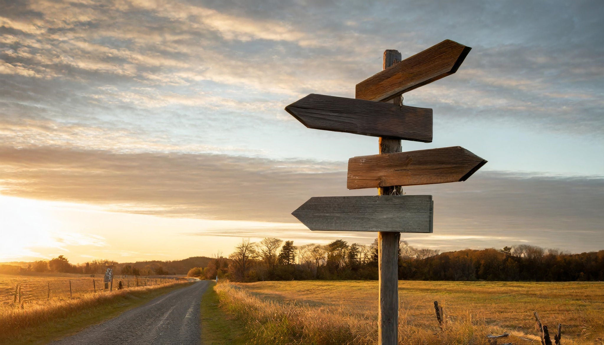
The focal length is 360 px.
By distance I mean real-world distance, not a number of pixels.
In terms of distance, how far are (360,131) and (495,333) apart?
9.21m

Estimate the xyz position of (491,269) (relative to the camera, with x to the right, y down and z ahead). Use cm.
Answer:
(3602, 1836, 6900)

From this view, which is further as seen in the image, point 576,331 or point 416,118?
point 576,331

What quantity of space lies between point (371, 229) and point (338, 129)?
1123mm

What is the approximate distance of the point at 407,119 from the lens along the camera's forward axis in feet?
13.0

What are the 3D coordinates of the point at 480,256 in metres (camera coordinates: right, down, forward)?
(35.34, 16.69, 71.94)

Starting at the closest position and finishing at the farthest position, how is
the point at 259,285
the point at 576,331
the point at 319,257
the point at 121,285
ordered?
the point at 576,331 < the point at 121,285 < the point at 259,285 < the point at 319,257

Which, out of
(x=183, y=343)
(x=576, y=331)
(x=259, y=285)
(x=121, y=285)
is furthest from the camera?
(x=259, y=285)

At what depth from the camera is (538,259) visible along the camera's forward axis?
221ft

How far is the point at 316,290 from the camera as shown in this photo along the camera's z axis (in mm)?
43094

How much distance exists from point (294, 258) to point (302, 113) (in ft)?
246

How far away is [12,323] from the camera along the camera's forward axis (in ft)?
38.6

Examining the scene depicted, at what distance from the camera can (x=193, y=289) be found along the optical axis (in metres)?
42.6

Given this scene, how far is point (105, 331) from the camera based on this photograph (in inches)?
507

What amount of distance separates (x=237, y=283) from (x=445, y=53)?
63.4 m

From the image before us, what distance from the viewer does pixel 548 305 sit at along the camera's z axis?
85.7 ft

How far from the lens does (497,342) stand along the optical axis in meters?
8.85

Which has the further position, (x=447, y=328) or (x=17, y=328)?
(x=17, y=328)

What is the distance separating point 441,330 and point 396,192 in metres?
6.31

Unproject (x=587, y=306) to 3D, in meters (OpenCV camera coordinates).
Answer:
(19.42, 9.13, 24.66)

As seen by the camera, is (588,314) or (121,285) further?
(121,285)

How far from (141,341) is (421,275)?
65.8m

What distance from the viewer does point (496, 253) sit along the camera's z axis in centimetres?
7156
